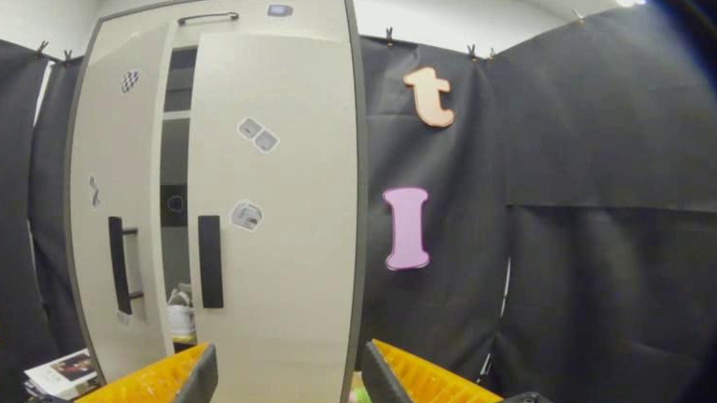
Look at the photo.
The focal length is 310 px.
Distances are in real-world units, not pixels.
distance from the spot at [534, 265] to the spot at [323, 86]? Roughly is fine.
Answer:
103 cm
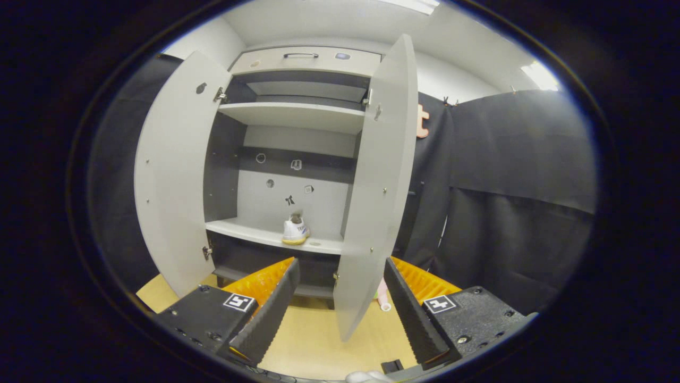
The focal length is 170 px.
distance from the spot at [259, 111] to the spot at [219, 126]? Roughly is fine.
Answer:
16 cm
